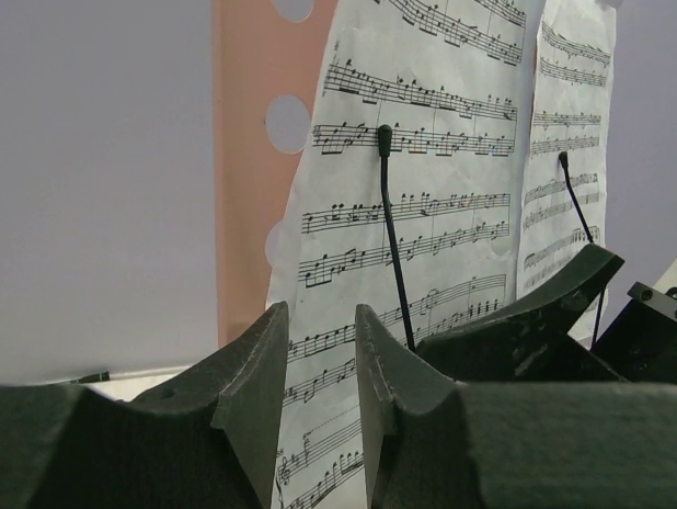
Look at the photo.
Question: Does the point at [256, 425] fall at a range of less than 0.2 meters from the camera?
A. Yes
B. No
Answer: A. Yes

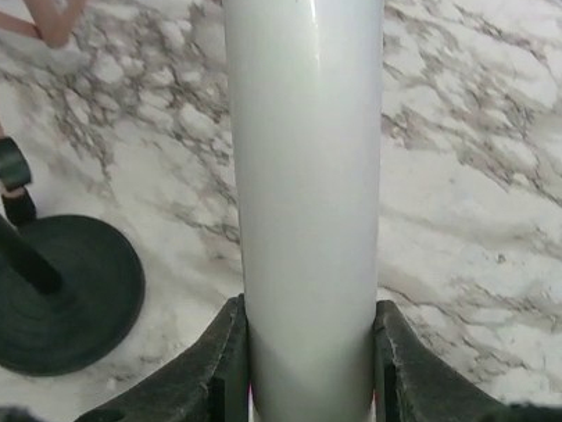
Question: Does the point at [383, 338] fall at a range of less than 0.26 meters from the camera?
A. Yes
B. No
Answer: A. Yes

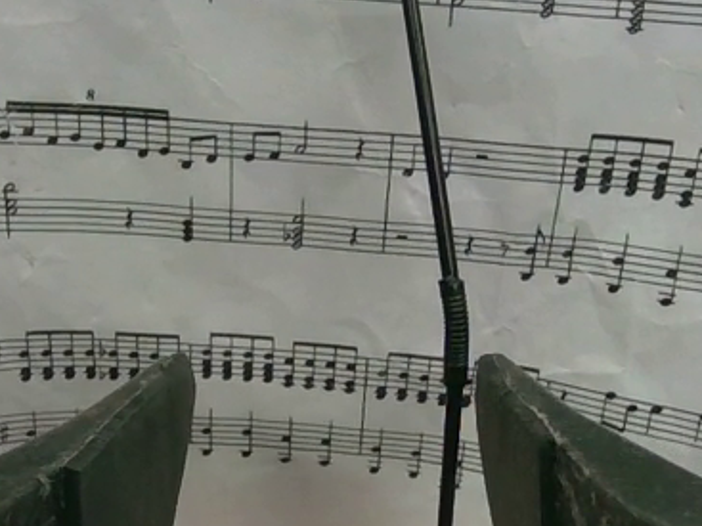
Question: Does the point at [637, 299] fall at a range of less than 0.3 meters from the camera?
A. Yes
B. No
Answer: A. Yes

